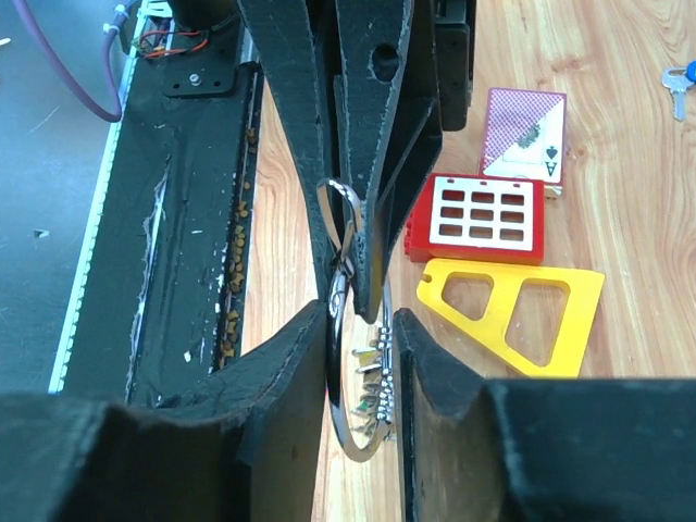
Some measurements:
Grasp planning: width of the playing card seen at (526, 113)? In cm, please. 6 centimetres.
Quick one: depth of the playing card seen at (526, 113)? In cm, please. 38 centimetres.
